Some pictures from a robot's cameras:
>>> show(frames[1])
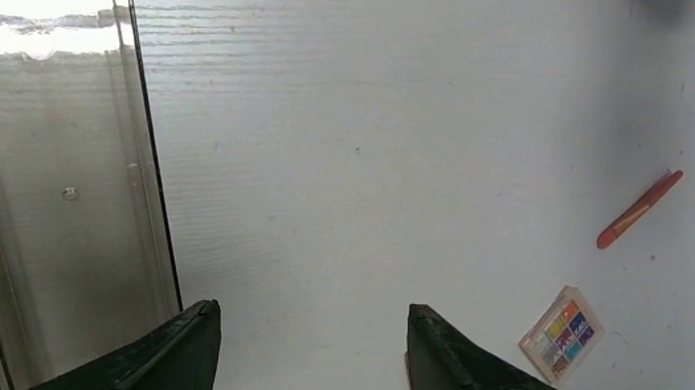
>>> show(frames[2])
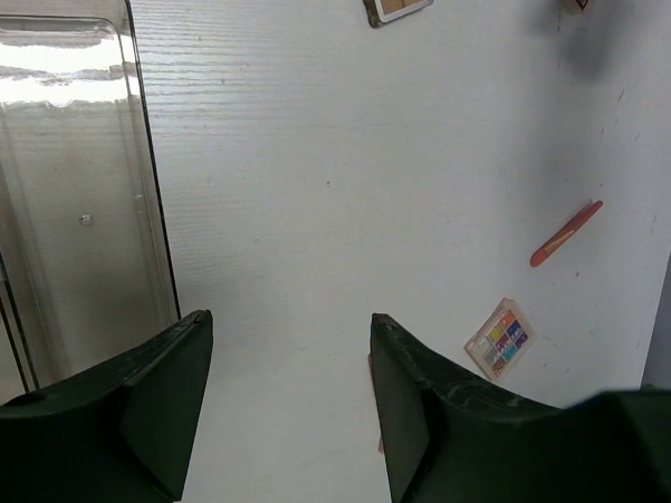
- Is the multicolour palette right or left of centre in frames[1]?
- right
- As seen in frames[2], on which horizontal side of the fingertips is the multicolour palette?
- right
